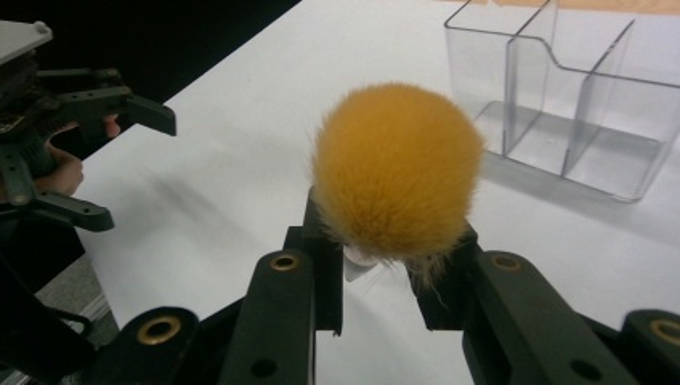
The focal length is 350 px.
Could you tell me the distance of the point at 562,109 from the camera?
198 mm

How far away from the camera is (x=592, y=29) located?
212 mm

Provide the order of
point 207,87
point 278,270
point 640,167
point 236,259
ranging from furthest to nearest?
point 207,87 > point 236,259 > point 640,167 > point 278,270

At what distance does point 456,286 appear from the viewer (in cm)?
7.8

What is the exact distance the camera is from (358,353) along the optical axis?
20.9 cm

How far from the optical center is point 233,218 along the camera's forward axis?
31.6 cm

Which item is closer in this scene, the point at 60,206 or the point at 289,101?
the point at 60,206

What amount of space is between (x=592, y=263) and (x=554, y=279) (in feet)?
0.08

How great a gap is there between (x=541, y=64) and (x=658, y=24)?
0.07 m

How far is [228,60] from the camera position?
53.6 cm

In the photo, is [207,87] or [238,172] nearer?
[238,172]

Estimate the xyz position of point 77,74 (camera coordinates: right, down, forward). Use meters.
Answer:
(-0.203, -0.091, 0.268)

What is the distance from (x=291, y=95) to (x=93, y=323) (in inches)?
49.90

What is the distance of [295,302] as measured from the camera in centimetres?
6.1

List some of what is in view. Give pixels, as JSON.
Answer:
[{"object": "clear plastic divided organiser", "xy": [560, 97]}, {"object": "fluffy orange makeup brush", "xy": [396, 172]}]

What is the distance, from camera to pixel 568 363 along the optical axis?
4.8cm

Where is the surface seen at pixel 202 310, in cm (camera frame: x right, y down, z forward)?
(-10.4, 9.0, 26.5)

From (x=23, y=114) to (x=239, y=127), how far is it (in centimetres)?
19.9
